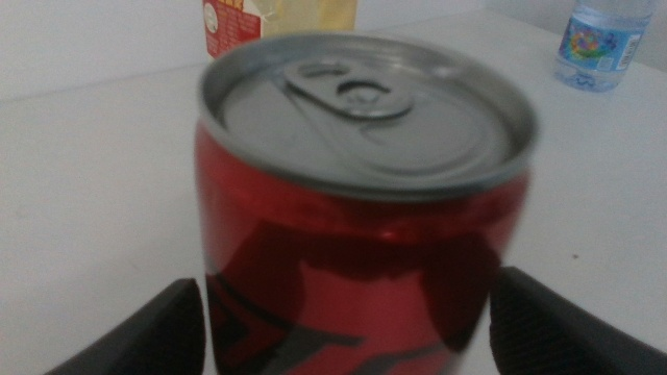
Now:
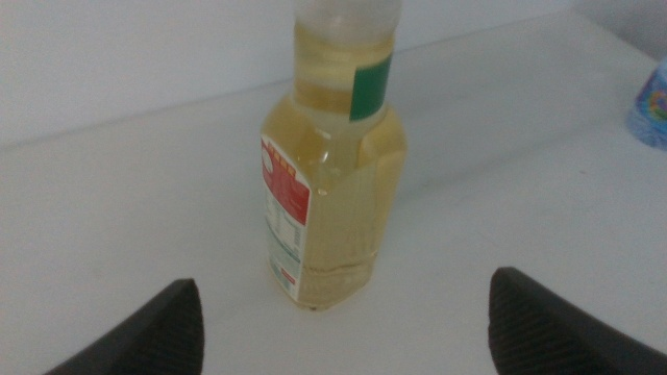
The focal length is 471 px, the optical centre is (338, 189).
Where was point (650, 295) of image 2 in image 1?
[614, 188]
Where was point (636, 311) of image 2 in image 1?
[604, 200]
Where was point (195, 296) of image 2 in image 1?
on the gripper
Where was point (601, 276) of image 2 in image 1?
[564, 178]
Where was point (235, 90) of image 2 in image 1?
[173, 64]
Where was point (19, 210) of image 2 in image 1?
out of view
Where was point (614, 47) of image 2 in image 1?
[529, 30]
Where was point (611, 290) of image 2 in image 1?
[576, 187]
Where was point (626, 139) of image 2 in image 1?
[558, 86]
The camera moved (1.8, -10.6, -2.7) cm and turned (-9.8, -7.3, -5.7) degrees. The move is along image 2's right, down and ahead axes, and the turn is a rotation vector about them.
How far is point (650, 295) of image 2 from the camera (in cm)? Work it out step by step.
Match in image 1: (614, 188)
Lens distortion: small
Without the rotation = (614, 188) rotated by (9.8, 7.3, 5.7) degrees = (708, 137)
Shift in y = 137 - 295 = -158 px
Pixels from centre = 137 - 189 = -52 px
Depth = (focal length * move down - pixels from centre * move ahead) / shift = (471 * (-10.6) - (-52) * (-2.7)) / (-158) = (-4992.6 - 140.4) / (-158) = -5133 / (-158) = 32.5 cm
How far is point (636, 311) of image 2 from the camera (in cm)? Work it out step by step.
Match in image 1: (604, 200)
Lens distortion: small
Without the rotation = (604, 200) rotated by (9.8, 7.3, 5.7) degrees = (693, 149)
Shift in y = 149 - 311 = -162 px
Pixels from centre = 149 - 189 = -40 px
Depth = (focal length * move down - pixels from centre * move ahead) / shift = (471 * (-10.6) - (-40) * (-2.7)) / (-162) = (-4992.6 - 108) / (-162) = -5100.6 / (-162) = 31.5 cm
